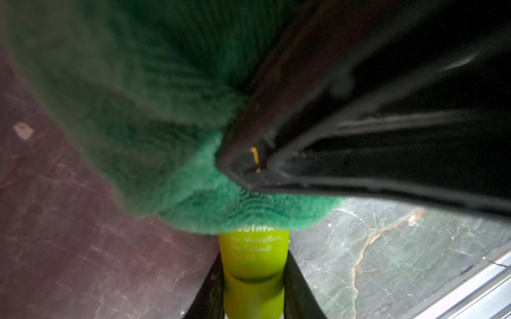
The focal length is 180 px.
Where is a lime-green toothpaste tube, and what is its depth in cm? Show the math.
Location: (254, 247)
Edge pixels: (223, 272), (283, 272)
Apparent span = 283 - 223 = 60 px
Real span ≈ 2.5 cm
Distance from the camera = focal length * real span / apparent span = 180 * 2.5 / 60 = 7.5 cm
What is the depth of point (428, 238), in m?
0.109
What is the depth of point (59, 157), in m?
0.082
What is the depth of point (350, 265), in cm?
10.7
